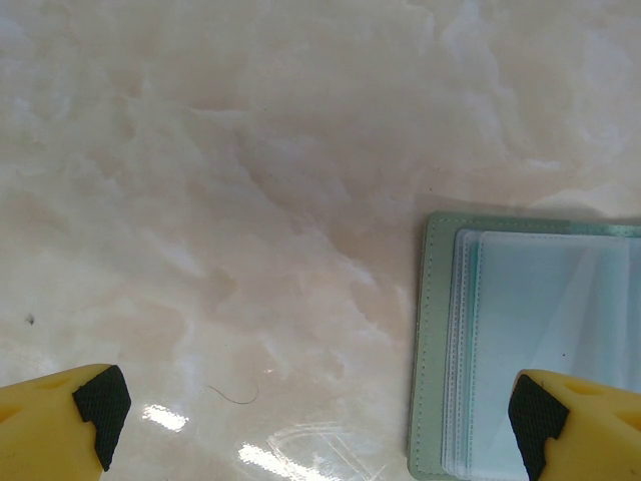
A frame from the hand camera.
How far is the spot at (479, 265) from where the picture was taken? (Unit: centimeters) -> 15.2 cm.
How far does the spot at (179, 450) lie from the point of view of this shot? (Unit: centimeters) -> 15.7 cm.
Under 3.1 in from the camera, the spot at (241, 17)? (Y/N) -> N.
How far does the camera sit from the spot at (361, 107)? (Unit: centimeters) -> 15.7 cm.
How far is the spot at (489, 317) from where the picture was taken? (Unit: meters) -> 0.151 m.
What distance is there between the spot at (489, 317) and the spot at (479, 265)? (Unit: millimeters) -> 20 mm.
